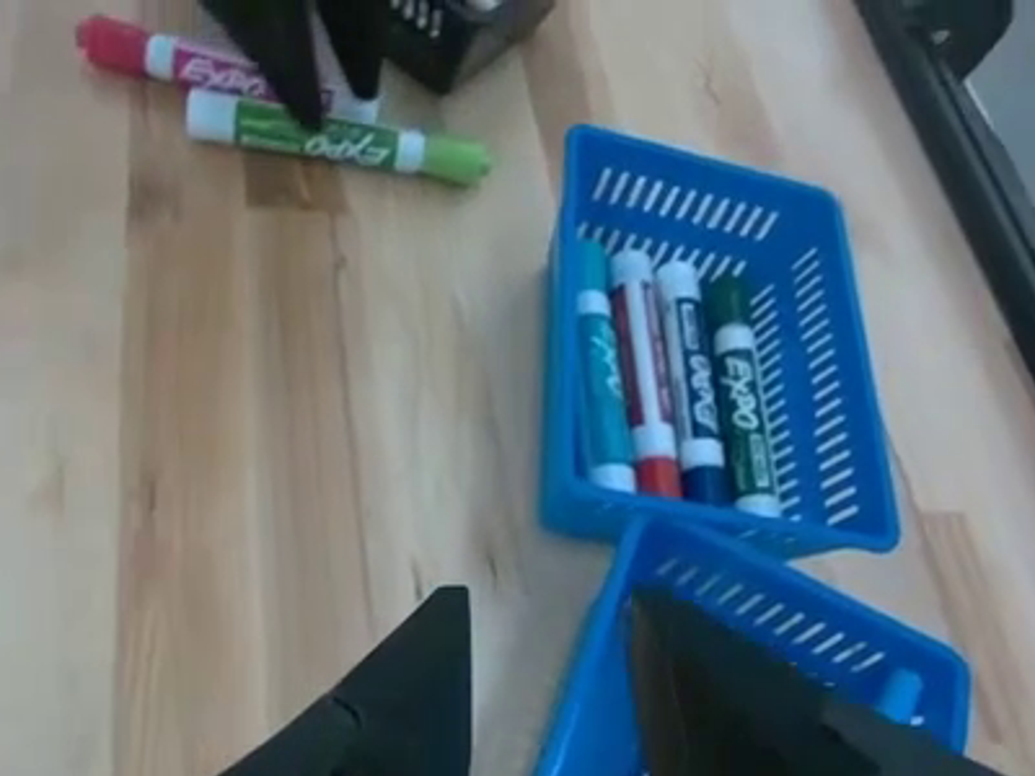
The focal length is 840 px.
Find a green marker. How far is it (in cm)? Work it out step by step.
Pixel: (234, 120)
Endpoints: (188, 112), (491, 165)
Apparent size = √((491 - 188)² + (165 - 112)²) = 308 px
Physical size ≈ 12.2 cm
Distance from the camera = focal length · physical size / apparent size = 840 · 12.2 / 308 = 33.3 cm
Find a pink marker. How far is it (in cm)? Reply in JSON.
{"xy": [141, 53], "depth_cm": 32.8}
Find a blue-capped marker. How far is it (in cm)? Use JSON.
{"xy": [676, 280], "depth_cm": 33.8}
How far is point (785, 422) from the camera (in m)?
0.32
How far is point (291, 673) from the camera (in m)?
0.26
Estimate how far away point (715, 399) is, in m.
0.33
